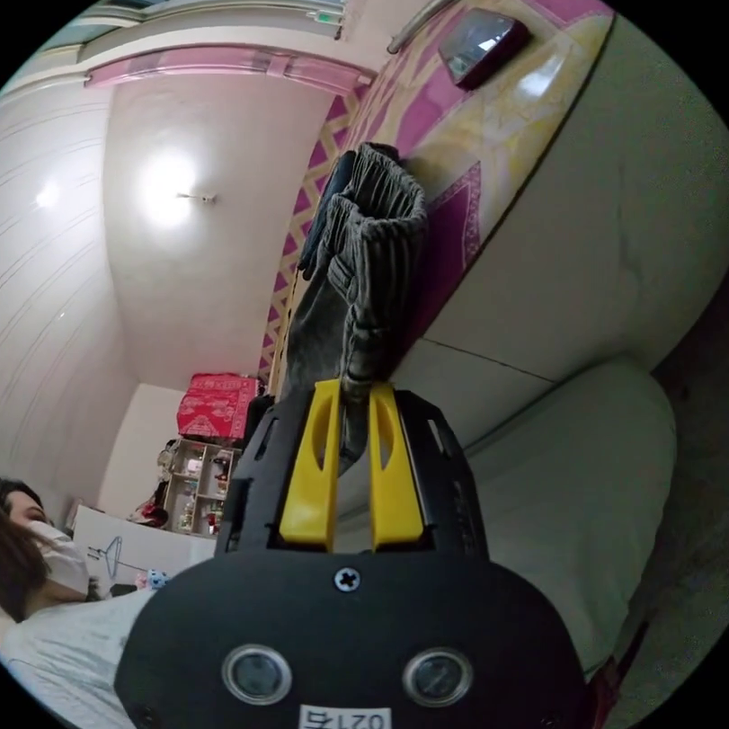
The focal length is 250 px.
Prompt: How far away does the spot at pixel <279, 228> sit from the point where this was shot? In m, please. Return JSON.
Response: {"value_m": 2.028}

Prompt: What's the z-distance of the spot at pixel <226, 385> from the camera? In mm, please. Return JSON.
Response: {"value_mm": 3302}

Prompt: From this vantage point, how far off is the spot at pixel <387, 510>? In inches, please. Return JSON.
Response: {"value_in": 2.5}

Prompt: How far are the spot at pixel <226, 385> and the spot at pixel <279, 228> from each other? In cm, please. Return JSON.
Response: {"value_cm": 233.4}

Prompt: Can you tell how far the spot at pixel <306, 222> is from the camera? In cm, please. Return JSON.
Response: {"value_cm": 199.3}

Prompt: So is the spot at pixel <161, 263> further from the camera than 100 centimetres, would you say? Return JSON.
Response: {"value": true}

